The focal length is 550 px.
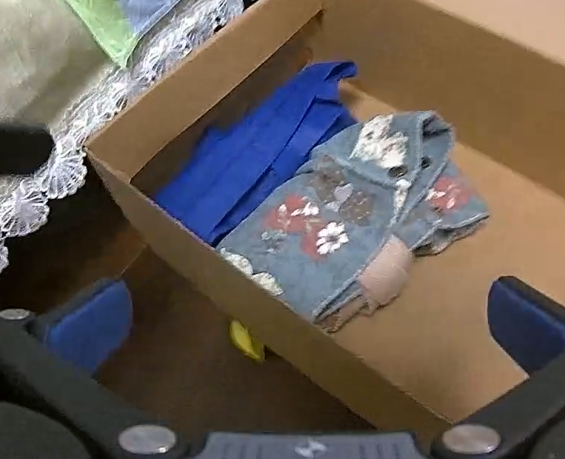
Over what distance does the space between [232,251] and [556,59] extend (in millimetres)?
225

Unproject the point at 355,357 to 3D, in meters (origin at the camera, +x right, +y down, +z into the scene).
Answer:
(0.030, 0.054, 0.228)

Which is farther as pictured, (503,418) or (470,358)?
(470,358)

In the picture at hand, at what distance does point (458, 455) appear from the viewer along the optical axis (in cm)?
5.8

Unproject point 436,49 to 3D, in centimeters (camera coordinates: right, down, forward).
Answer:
(10.5, -12.2, 35.6)

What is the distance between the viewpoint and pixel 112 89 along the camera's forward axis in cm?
46.4

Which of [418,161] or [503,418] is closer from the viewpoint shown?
[503,418]

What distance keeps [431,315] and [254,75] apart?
0.675 feet

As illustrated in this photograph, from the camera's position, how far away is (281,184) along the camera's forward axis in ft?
1.192

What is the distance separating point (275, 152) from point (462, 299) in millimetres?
156

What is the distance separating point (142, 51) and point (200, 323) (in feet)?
0.853

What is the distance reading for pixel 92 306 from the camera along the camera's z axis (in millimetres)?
111

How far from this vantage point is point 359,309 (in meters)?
0.333

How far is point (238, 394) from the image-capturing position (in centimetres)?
48.8

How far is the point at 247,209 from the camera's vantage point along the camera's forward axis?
0.353 meters

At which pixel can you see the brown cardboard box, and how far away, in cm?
[537,88], 31.9 cm

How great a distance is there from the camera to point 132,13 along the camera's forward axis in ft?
1.432

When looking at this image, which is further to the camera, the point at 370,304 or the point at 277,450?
the point at 370,304
